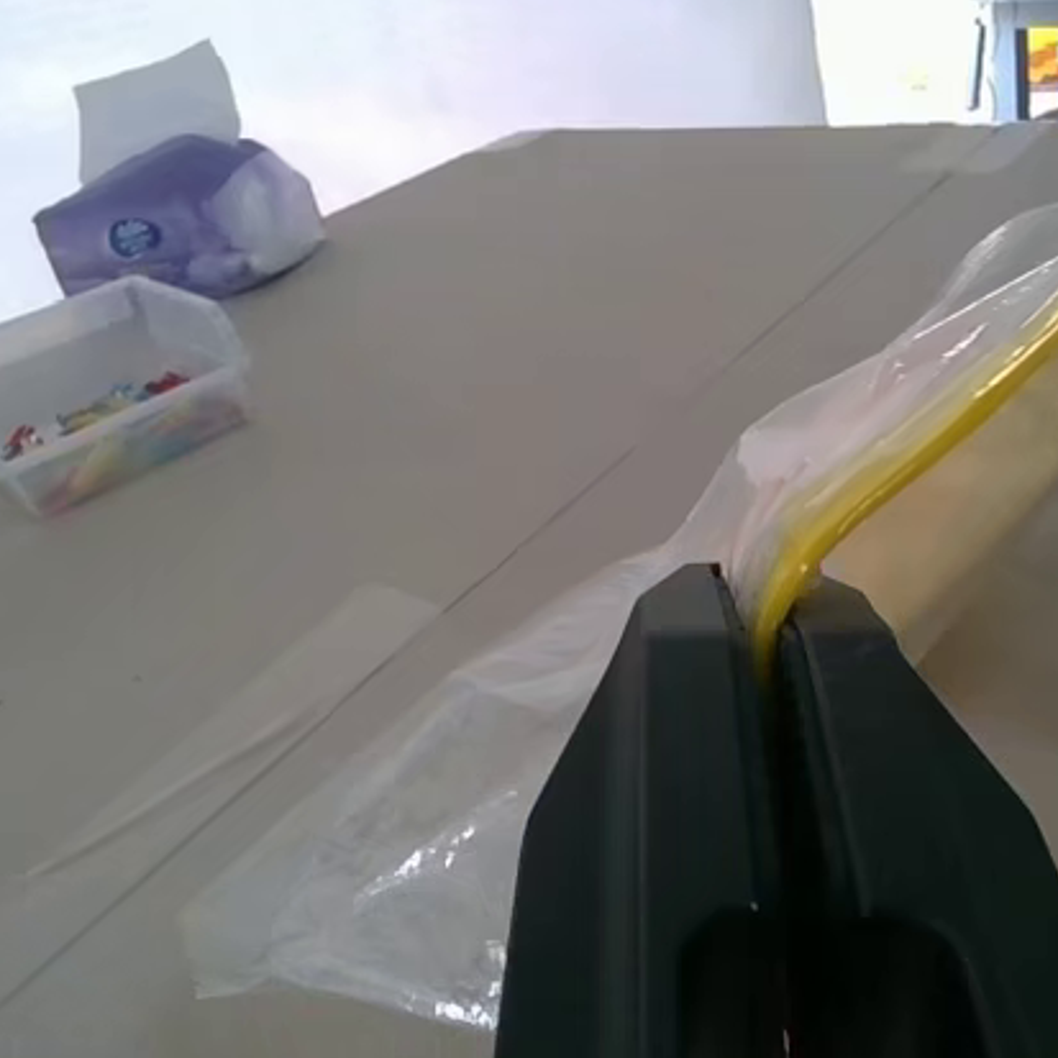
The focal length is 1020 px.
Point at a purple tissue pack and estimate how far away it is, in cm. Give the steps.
Location: (206, 213)
Edge pixels: (60, 283), (299, 171)
Span in pixels = sqrt((299 - 60)^2 + (283 - 171)^2) = 264 px
Actual span ≈ 16.7 cm
Depth = focal length * actual span / span in pixels = 1020 * 16.7 / 264 = 64.5 cm
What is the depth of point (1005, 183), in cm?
53.2
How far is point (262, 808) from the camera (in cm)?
25.0
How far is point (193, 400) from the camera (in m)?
0.455
